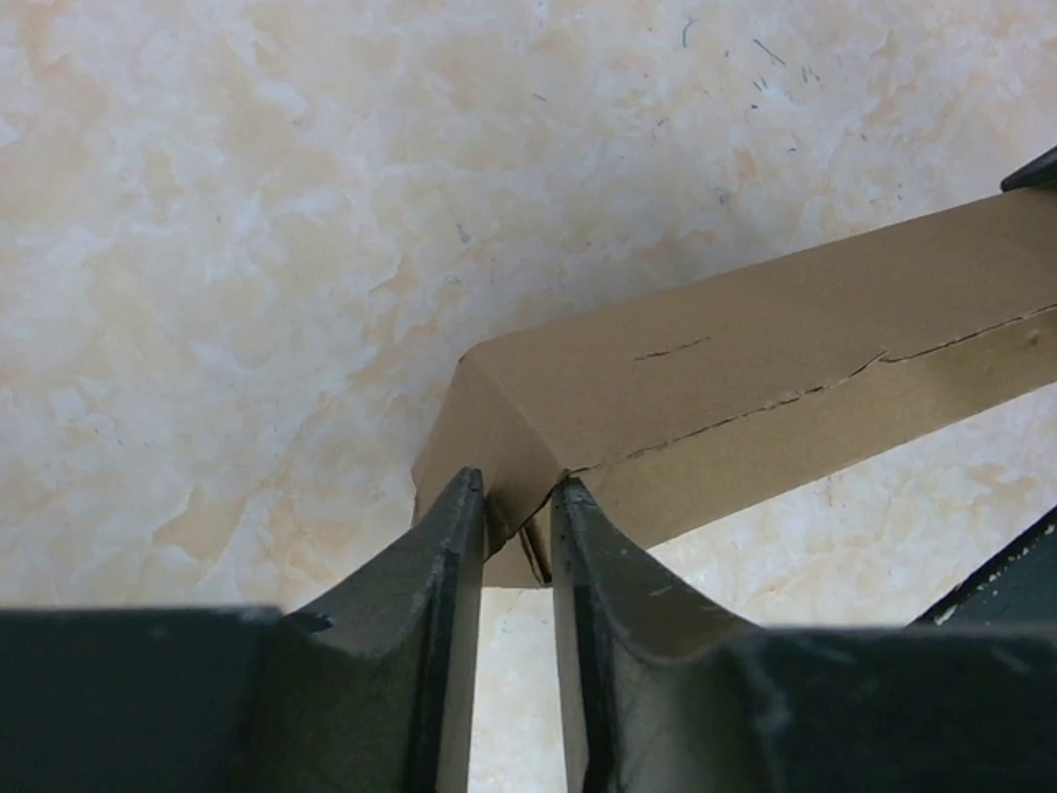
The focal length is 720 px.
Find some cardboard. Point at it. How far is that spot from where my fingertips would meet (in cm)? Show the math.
Where the fingertips would meet: pixel (516, 489), depth ~ 14.9 cm
Cardboard: pixel (712, 392), depth ~ 15.6 cm
Ahead = object depth - fingertip depth = 15.6 - 14.9 = 0.7 cm
Right of the fingertips ~ 4.3 cm
Down from the fingertips ~ -2.0 cm
Straight-line distance = sqrt(ahead**2 + right**2 + down**2) = sqrt(0.7**2 + 4.3**2 + (-2.0)**2) = 4.8 cm
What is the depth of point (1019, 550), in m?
0.430
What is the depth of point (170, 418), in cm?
32.5
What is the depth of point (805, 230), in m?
0.419
